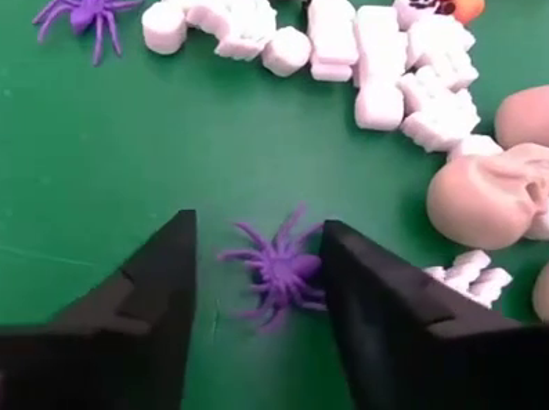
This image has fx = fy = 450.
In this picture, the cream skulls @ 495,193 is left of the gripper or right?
From what I can see, right.
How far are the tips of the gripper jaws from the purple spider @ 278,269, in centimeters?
The gap is 0.9 cm.
